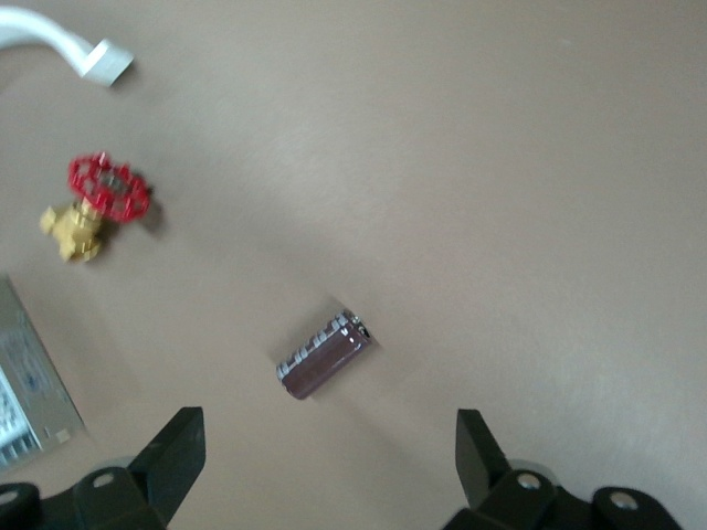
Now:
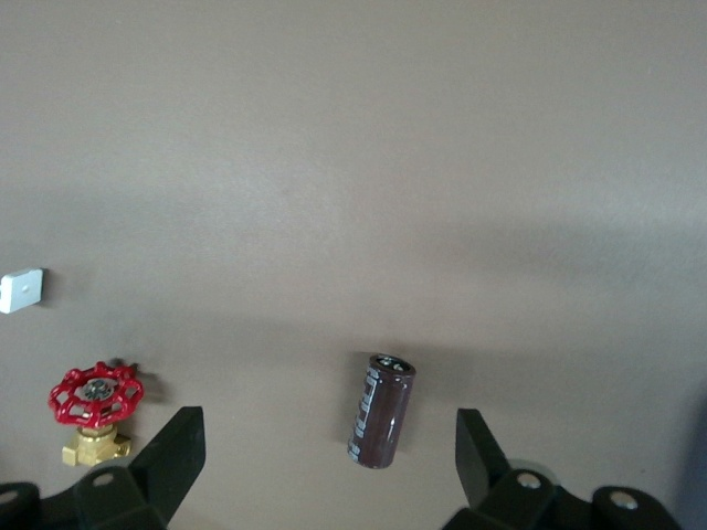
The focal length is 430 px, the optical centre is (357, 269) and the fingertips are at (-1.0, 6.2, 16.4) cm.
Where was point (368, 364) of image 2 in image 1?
[340, 312]
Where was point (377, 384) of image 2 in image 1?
[338, 330]
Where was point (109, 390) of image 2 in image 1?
[122, 189]
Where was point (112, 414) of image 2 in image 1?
[110, 209]
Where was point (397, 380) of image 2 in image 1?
[356, 337]
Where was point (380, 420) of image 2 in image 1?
[322, 359]
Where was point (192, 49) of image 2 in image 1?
out of view
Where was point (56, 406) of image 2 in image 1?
[74, 171]
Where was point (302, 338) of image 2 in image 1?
[300, 258]
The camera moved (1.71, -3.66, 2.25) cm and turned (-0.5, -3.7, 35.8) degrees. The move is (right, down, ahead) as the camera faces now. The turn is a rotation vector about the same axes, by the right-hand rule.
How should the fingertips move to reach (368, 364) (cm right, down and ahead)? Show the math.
Same point in image 1: (340, 312)
Lens distortion: small
Without the rotation = (340, 312) rotated by (0.5, 3.7, -35.8) degrees = (393, 302)
Parallax in y = 302 - 364 = -62 px
Pixels from centre = 302 - 269 = 33 px
Depth = (focal length · move down - pixels from centre · move ahead) / parallax = (430 · (-3.66) - 33 · 2.25) / (-62) = (-1573.8 - 74.25) / (-62) = -1648.05 / (-62) = 26.6 cm
Right of the camera = (x - centre x) · depth / focal length = (368 - 357) · 26.6 / 430 = 0.7 cm
Down from the camera = (y - centre y) · depth / focal length = (364 - 269) · 26.6 / 430 = 5.9 cm
Offset = (right, down, depth) - fingertips = (0.7, 5.9, 26.6) - (-1.0, 6.2, 16.4) = (1.7, -0.3, 10.2) cm
Would closing now pinch that exact spot? no
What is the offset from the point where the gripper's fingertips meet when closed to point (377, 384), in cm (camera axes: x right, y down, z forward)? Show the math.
Same point in image 1: (338, 330)
Lens distortion: small
Without the rotation = (338, 330) rotated by (0.5, 3.7, -35.8) degrees = (402, 318)
Parallax in y = 318 - 384 = -66 px
Pixels from centre = 318 - 269 = 49 px
Depth = (focal length · move down - pixels from centre · move ahead) / parallax = (430 · (-3.66) - 49 · 2.25) / (-66) = (-1573.8 - 110.25) / (-66) = -1684.05 / (-66) = 25.5 cm
Right of the camera = (x - centre x) · depth / focal length = (377 - 357) · 25.5 / 430 = 1.2 cm
Down from the camera = (y - centre y) · depth / focal length = (384 - 269) · 25.5 / 430 = 6.8 cm
Offset = (right, down, depth) - fingertips = (1.2, 6.8, 25.5) - (-1.0, 6.2, 16.4) = (2.2, 0.6, 9.1) cm
Would closing now pinch that exact spot? no
